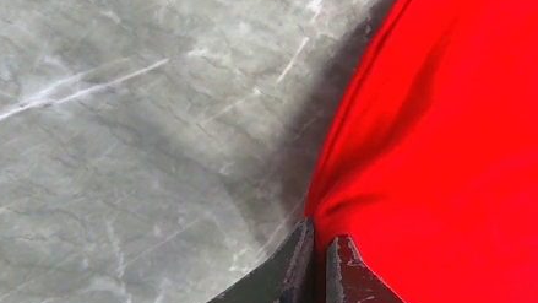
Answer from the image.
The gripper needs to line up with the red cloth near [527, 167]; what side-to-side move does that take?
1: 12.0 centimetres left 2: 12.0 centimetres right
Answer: 2
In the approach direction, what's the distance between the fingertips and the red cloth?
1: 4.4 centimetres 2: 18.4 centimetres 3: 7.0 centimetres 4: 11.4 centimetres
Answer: 4
